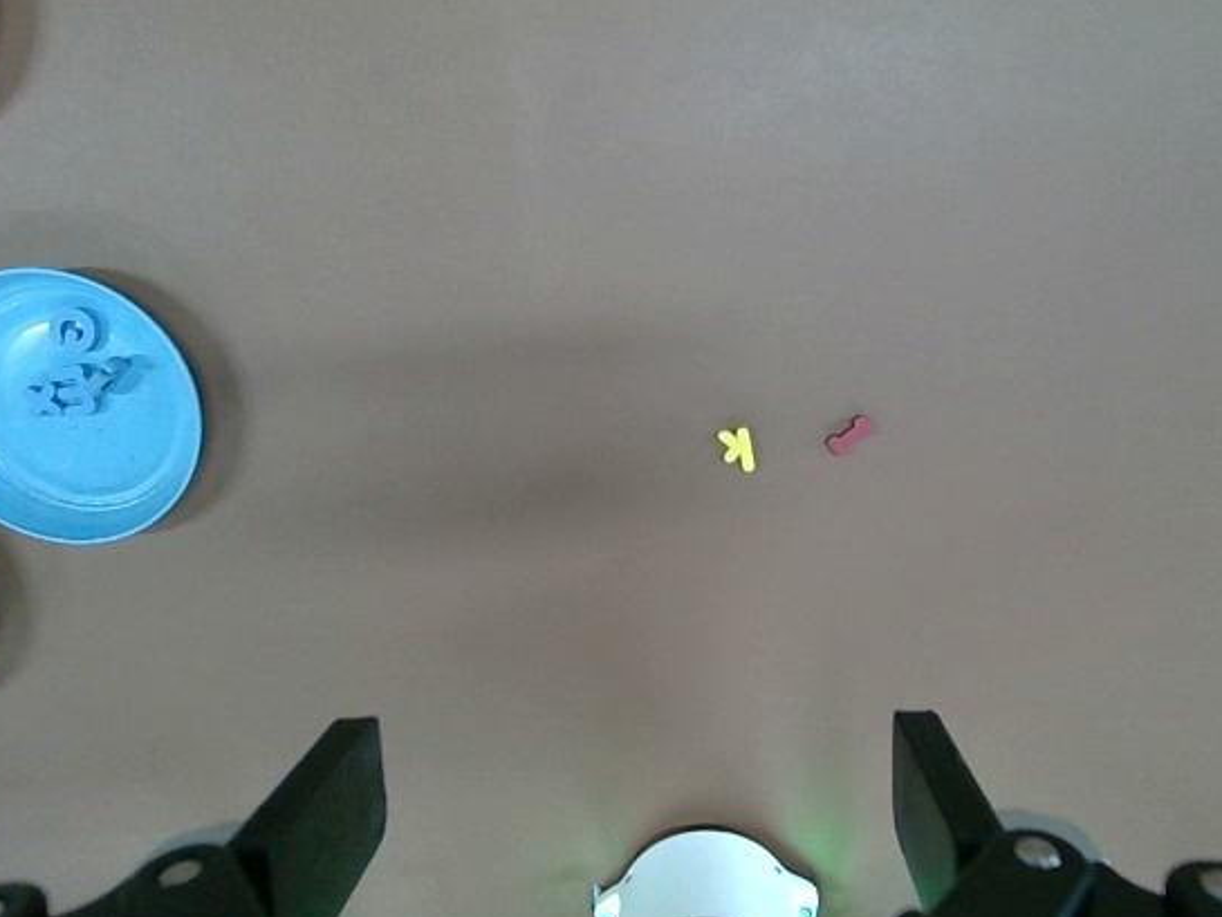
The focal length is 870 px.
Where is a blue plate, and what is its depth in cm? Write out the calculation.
Position in the image: (86, 393)
Opposite edges: (87, 279), (87, 543)
Apparent size = 543 - 279 = 264 px
Real size ≈ 19.4 cm
Depth = focal length · real size / apparent size = 870 · 19.4 / 264 = 63.9 cm
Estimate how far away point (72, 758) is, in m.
0.703
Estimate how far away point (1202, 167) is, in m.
0.589
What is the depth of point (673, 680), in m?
0.688
